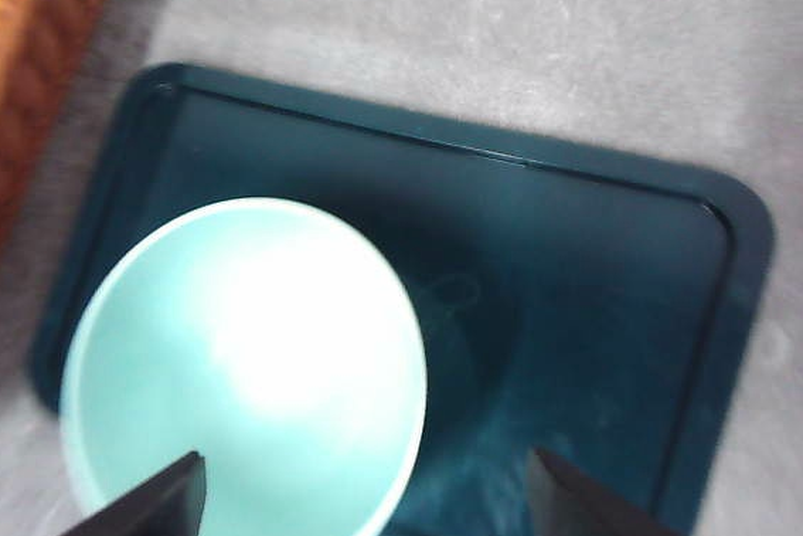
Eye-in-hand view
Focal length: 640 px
Q: L/R offset to the teal bowl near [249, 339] from the tips?
A: 46 millimeters to the left
Q: How close are the fingertips to the black tray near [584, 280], distance-wise?
A: Approximately 136 millimeters
Q: how far away is the teal bowl from the camera in this shot
A: Approximately 252 millimeters
